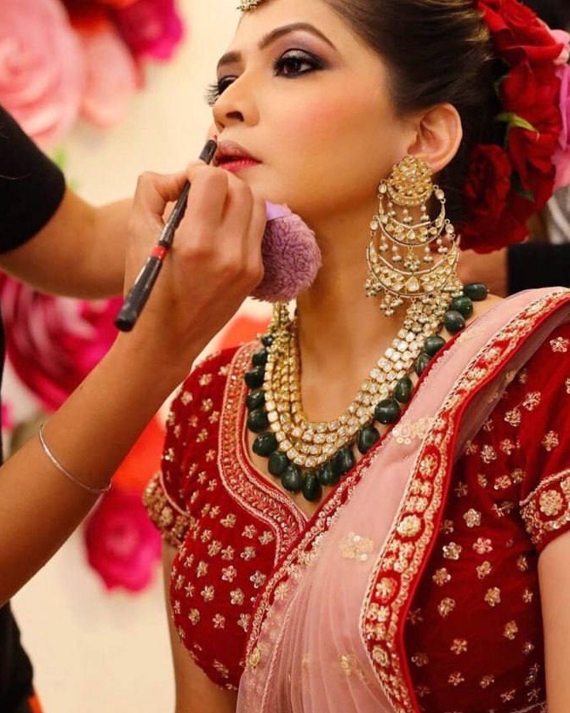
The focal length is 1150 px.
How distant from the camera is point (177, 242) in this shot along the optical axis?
1030mm

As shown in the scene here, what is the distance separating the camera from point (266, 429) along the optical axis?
134 cm

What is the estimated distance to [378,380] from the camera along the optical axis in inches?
48.6

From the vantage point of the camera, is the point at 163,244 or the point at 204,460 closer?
the point at 163,244

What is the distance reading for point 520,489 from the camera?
1.09 m

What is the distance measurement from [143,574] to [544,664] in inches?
55.5

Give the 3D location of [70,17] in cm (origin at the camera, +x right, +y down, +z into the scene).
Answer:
(-42, -67, 225)

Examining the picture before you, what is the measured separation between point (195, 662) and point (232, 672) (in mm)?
91

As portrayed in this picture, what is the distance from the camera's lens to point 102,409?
3.59ft

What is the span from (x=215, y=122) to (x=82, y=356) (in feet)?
3.69

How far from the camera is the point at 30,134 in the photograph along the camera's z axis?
222 centimetres

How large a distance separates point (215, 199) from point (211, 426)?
0.44 m

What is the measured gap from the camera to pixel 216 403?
1427mm

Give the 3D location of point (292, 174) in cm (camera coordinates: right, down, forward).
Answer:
(1, -19, 121)

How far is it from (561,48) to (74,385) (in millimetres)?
1281

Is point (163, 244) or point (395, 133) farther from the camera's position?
point (395, 133)

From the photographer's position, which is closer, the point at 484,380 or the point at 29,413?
the point at 484,380

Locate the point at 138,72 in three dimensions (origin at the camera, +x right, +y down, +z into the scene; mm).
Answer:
(-297, -573, 2313)

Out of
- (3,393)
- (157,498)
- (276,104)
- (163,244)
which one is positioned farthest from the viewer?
(3,393)

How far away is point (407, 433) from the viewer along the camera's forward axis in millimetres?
1111

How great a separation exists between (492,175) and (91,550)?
1.32 metres

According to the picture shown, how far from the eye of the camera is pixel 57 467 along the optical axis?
1117mm

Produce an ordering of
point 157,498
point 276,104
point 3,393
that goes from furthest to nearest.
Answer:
point 3,393
point 157,498
point 276,104
